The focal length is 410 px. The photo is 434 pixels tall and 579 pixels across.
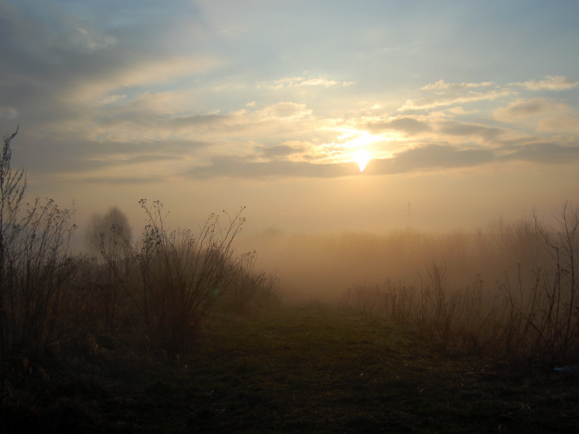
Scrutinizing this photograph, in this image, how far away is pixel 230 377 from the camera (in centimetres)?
626

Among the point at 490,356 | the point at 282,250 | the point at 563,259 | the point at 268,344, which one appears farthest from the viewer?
the point at 282,250

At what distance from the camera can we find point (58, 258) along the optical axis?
709 cm

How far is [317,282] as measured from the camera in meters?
31.9

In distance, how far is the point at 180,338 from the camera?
25.8ft

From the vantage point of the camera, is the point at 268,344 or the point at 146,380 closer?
the point at 146,380

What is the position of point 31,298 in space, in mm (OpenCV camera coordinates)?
(-3726, 1177, 6026)

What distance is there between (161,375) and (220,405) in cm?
168

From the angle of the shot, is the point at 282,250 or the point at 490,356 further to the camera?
the point at 282,250

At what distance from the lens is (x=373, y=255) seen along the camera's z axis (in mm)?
38460

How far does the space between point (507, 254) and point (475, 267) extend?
7.82ft

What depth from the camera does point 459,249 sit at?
32.6 meters

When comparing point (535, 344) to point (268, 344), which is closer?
point (535, 344)

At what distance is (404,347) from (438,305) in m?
2.38

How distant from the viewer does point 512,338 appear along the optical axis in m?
7.72

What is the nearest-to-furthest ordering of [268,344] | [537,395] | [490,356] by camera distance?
[537,395] → [490,356] → [268,344]

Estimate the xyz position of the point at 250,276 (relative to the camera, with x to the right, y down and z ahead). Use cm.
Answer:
(-150, 228, 1595)

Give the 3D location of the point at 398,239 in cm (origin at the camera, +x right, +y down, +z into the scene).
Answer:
(1001, 207, 3785)

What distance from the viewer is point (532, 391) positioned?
5.00m

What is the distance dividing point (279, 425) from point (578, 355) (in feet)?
15.8

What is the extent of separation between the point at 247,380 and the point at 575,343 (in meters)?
5.26

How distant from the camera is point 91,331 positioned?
25.4 ft

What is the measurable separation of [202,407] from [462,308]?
8.67m
